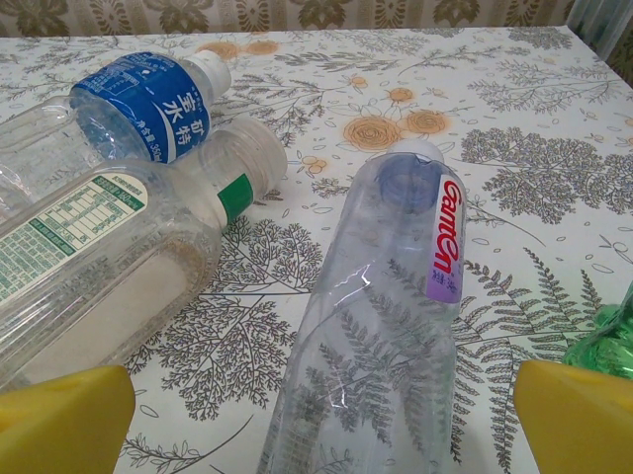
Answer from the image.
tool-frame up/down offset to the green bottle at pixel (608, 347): down: 0.026 m
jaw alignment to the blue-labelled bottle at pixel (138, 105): left: 0.092 m, up: 0.050 m
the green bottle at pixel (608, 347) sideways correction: right: 0.107 m
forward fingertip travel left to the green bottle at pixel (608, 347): 0.041 m
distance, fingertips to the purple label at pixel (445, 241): 0.079 m
